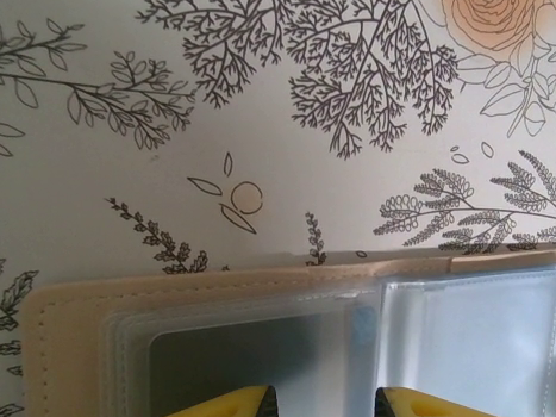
The distance from the camera to point [394, 198] is 0.119 metres.
The distance from the camera to point [83, 209] is 0.094 metres.
The distance from the camera to point [226, 294] is 0.101 metres.
The distance from the camera to point [66, 365] is 0.088 metres.
The distance from the camera to point [185, 107] is 0.099 metres.
